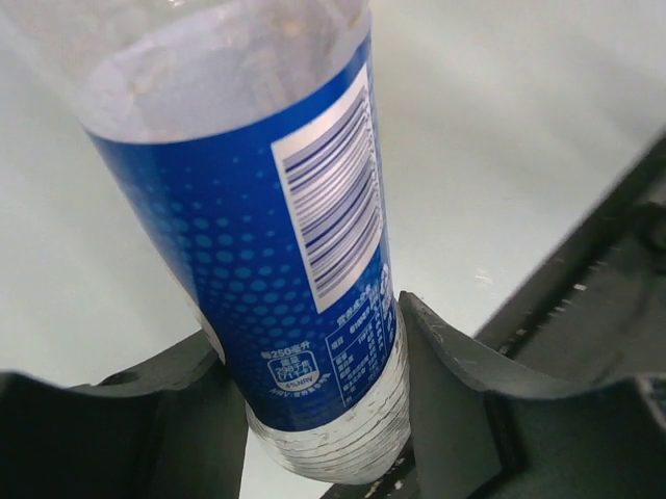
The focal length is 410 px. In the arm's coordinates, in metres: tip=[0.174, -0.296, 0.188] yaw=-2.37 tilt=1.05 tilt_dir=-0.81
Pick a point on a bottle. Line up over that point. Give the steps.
Bottle: pixel (227, 114)
Where the gripper would land: (331, 300)
Gap right in the image ≈ -0.014 m
Gap up in the image ≈ 0.021 m
Image right, in the arm's axes = (cos(yaw), sin(yaw)) = (cos(-2.37), sin(-2.37)) = (-0.717, -0.697)
Image up, in the arm's axes = (-sin(yaw), cos(yaw)) = (0.697, -0.717)
Move = gap right × image right + gap up × image up = -0.014 × (-0.717, -0.697) + 0.021 × (0.697, -0.717) = (0.025, -0.005) m
New position = tip + move = (0.174, -0.296) + (0.025, -0.005) = (0.199, -0.301) m
Length of the move = √(0.025² + (-0.005)²) = 0.025 m
Lined up before the move (within 0.02 m)? 0.025 ≥ 0.02, so no
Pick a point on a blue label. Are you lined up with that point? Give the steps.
Blue label: pixel (262, 213)
Where the gripper would land: (331, 300)
Gap right in the image ≈ -0.011 m
Gap up in the image ≈ 0.009 m
Image right, in the arm's axes = (cos(yaw), sin(yaw)) = (cos(-2.37), sin(-2.37)) = (-0.717, -0.697)
Image up, in the arm's axes = (-sin(yaw), cos(yaw)) = (0.697, -0.717)
Move = gap right × image right + gap up × image up = -0.011 × (-0.717, -0.697) + 0.009 × (0.697, -0.717) = (0.014, 0.001) m
New position = tip + move = (0.174, -0.296) + (0.014, 0.001) = (0.188, -0.295) m
Length of the move = √(0.014² + 0.001²) = 0.014 m
Lined up (within 0.02 m)? 0.014 < 0.02, so yes
